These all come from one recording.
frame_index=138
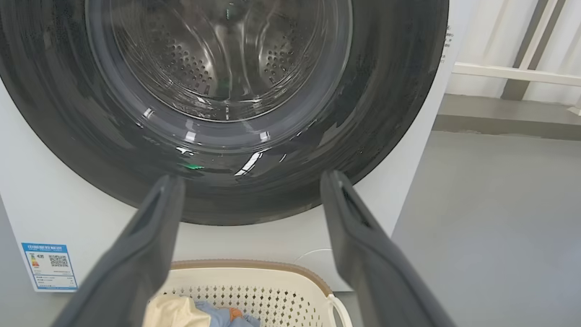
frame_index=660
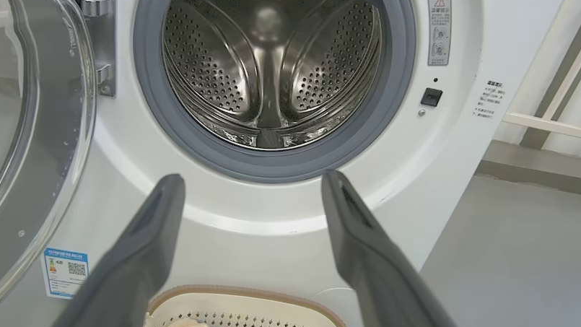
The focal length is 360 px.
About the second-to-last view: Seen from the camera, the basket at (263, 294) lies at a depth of 22.0 inches.
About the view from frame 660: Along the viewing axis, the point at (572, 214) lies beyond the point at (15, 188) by 36.0 inches.
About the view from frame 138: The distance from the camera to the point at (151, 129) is 17.3 inches.
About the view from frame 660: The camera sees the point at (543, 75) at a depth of 49.6 inches.
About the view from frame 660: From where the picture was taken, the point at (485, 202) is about 46.0 inches away.
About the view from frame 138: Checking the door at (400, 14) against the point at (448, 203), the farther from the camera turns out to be the point at (448, 203).
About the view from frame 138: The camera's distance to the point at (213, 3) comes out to 15.6 inches.
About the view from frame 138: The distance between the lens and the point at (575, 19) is 47.6 inches.
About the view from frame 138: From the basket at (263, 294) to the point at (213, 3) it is 16.4 inches.
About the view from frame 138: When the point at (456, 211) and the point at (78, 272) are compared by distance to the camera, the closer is the point at (78, 272).
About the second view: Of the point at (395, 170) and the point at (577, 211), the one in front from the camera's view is the point at (395, 170).
